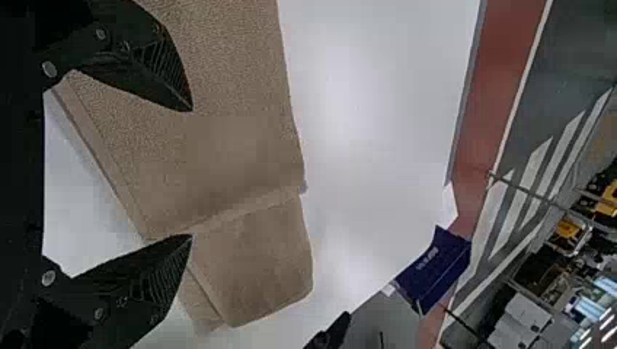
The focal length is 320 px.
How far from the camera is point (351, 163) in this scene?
44.3 cm

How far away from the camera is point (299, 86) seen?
330mm

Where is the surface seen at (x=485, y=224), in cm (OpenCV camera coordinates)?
(219.6, 64.2, 389.5)

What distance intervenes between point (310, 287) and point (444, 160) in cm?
35.6

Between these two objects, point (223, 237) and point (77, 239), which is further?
point (223, 237)

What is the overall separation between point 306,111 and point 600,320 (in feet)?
34.33

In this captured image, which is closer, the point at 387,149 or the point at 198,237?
the point at 198,237

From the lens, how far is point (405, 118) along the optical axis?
1.545 feet

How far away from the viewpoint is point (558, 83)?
3167 mm

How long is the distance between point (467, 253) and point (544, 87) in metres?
2.03

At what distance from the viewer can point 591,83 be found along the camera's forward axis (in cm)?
383.5

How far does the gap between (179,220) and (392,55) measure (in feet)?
1.02

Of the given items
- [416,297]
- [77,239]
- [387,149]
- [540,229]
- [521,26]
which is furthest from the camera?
[540,229]

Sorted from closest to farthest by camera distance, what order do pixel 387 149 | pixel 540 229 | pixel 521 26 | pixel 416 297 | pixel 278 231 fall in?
pixel 278 231 → pixel 387 149 → pixel 416 297 → pixel 521 26 → pixel 540 229

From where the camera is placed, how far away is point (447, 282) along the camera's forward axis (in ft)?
6.91

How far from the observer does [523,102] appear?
2846 mm

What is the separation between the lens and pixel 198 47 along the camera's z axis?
242 mm

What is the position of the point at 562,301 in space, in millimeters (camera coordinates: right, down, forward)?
(5820, 2956, 7156)

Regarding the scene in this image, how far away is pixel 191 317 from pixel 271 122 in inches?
10.56

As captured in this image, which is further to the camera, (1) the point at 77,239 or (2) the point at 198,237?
(2) the point at 198,237

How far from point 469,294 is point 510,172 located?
264.4cm

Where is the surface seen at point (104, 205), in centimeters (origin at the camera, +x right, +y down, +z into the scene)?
(-17.5, 2.8, 26.8)

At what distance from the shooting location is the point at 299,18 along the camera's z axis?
0.964ft
